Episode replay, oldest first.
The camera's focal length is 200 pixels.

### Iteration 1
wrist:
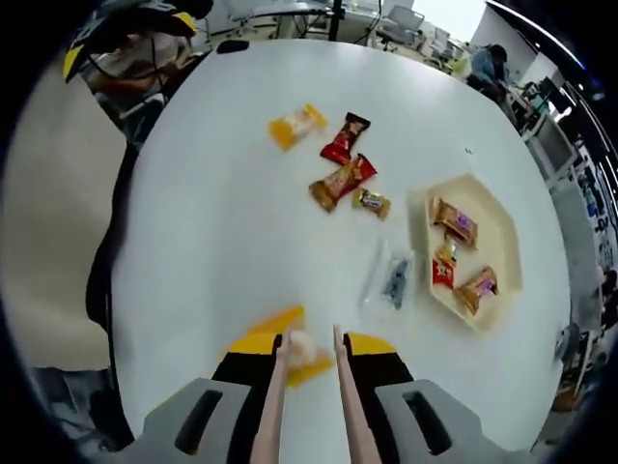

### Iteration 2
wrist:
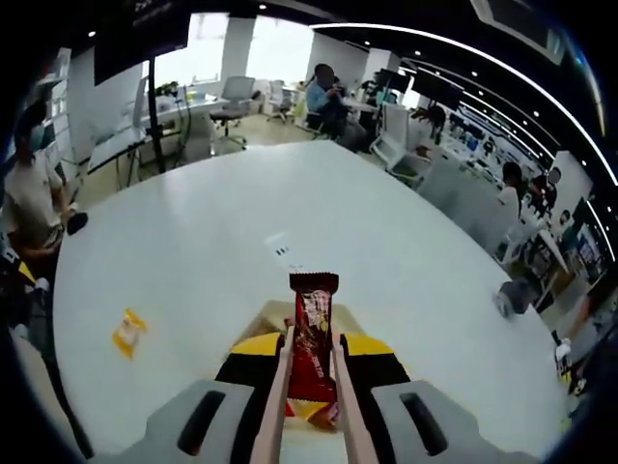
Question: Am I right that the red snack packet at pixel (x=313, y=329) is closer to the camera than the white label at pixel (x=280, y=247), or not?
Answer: yes

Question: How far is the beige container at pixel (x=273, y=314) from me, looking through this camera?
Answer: ~28.2 centimetres

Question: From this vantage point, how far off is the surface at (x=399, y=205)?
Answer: ~60.7 centimetres

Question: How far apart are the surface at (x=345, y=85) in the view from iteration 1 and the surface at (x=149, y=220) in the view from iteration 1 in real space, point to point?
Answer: ~39.4 centimetres

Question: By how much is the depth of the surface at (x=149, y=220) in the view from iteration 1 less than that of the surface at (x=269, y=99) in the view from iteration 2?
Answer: 329.9 centimetres

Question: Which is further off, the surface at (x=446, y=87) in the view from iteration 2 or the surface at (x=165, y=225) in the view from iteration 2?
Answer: the surface at (x=446, y=87) in the view from iteration 2

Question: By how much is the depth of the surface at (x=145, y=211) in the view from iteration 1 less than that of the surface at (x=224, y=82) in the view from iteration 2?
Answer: 291.6 centimetres

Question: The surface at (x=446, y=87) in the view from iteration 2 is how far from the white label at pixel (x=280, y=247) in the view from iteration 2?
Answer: ~263.5 centimetres

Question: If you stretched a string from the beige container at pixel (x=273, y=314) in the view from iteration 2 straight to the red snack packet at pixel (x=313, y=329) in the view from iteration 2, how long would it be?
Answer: ~17.6 centimetres

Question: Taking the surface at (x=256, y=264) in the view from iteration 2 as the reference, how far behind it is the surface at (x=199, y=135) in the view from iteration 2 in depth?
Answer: ~154.5 centimetres

